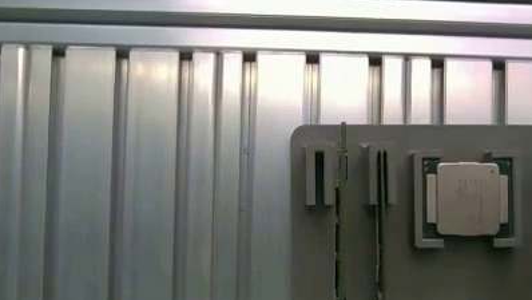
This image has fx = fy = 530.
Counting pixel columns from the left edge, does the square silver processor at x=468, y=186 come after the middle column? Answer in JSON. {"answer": "yes"}
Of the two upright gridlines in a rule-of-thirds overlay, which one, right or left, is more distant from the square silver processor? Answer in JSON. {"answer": "left"}
